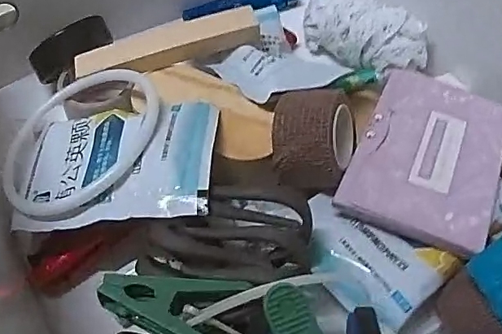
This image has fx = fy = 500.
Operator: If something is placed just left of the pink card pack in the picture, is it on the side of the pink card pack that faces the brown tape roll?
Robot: yes
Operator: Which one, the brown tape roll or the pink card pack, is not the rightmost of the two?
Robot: the brown tape roll
